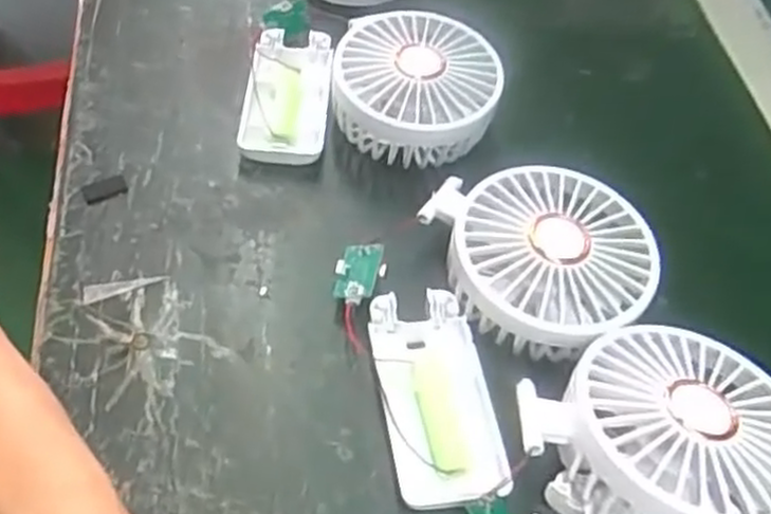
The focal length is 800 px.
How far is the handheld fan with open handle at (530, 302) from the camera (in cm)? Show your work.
Edges: (626, 200), (402, 499)
Physical span ≈ 16.6 cm
Apparent span = sqrt((626 - 402)^2 + (499 - 200)^2) = 374 px
Distance from the camera = focal length * physical span / apparent span = 800 * 16.6 / 374 = 35.5 cm
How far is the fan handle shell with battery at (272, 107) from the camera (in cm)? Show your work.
Edges: (280, 30), (265, 165)
Physical span ≈ 7.5 cm
Apparent span = sqrt((280 - 265)^2 + (165 - 30)^2) = 136 px
Distance from the camera = focal length * physical span / apparent span = 800 * 7.5 / 136 = 44.1 cm
